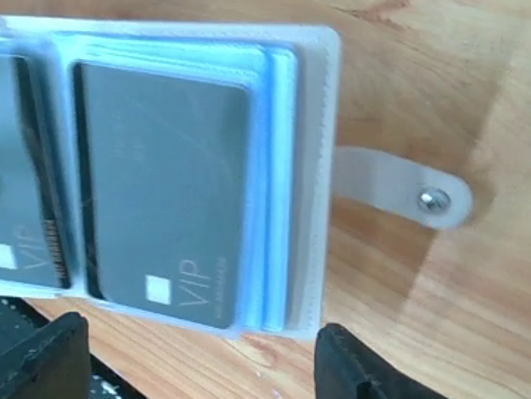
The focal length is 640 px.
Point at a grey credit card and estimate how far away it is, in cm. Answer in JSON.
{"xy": [164, 126], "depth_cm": 18.3}
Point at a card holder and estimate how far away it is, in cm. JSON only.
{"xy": [272, 62], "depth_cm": 16.7}
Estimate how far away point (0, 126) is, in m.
0.196
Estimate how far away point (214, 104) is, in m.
0.176
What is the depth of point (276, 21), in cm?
26.1
